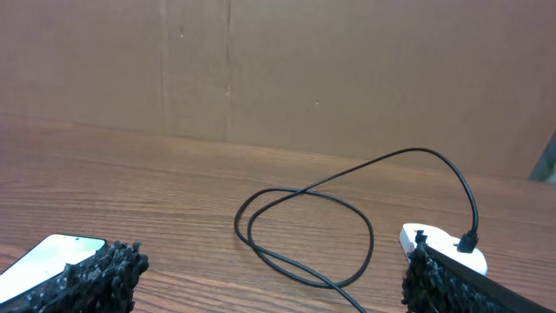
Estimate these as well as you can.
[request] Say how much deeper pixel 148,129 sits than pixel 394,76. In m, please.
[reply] ~0.115 metres
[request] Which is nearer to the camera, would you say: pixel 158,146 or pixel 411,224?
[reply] pixel 411,224
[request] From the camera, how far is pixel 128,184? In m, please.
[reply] ~0.458 metres
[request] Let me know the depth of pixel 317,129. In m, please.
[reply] ~0.611 metres
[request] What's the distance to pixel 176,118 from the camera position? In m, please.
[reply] ~0.645 metres
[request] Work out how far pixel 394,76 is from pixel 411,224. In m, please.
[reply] ~0.308 metres
